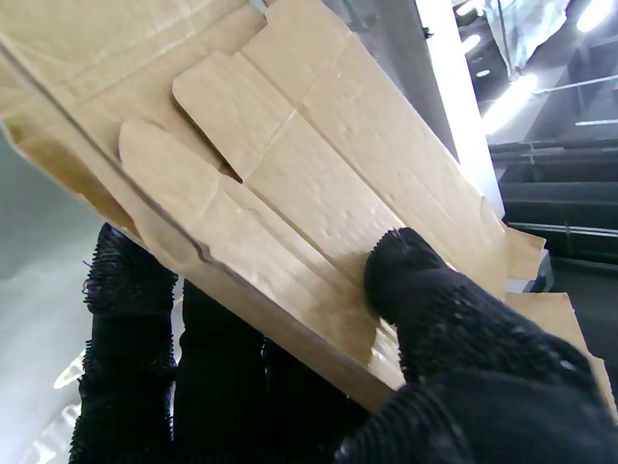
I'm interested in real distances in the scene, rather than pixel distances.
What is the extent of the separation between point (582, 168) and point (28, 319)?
11.867ft

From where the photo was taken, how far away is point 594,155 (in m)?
2.961

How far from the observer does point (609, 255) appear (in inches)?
92.44

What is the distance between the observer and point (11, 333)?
46.7 cm

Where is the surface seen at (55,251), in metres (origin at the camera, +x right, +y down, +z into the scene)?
(-0.376, 0.029, 0.506)

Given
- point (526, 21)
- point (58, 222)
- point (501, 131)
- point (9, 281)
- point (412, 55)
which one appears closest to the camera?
point (9, 281)

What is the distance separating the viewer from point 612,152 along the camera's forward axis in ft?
9.413

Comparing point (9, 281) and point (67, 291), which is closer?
point (9, 281)

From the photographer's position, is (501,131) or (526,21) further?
(501,131)

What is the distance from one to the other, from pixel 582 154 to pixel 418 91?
265.7cm

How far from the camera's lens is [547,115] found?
12.377 ft

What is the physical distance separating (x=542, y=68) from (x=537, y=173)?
1.726 m

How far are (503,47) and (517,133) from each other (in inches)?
79.45

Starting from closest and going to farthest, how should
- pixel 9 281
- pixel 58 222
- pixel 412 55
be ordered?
pixel 9 281
pixel 58 222
pixel 412 55

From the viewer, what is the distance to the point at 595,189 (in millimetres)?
2414

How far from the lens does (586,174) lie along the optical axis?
9.292ft

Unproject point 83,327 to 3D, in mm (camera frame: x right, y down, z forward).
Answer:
(-350, 148, 528)

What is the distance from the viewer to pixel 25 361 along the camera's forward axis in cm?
47.7

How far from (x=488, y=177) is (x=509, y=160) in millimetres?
1198

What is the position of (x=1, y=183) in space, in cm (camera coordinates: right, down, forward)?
(-43.2, -6.7, 47.4)

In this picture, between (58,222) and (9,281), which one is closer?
(9,281)

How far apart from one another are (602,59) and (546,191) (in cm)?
264.8

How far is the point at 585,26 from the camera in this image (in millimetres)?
4132
